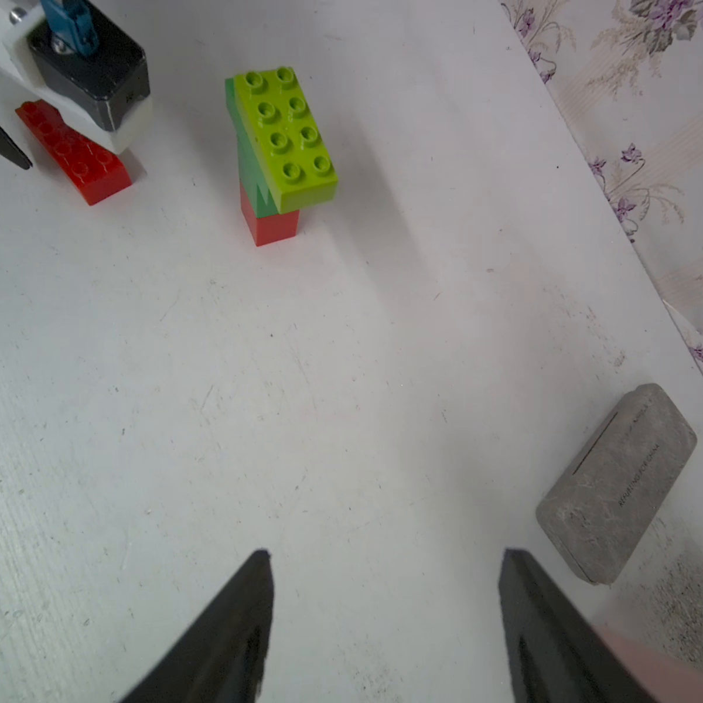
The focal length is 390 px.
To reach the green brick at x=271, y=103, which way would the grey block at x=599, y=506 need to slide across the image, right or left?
Left.
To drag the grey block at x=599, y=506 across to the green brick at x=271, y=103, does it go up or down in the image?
Up.
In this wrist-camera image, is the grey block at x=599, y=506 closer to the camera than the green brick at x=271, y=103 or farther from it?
Farther.
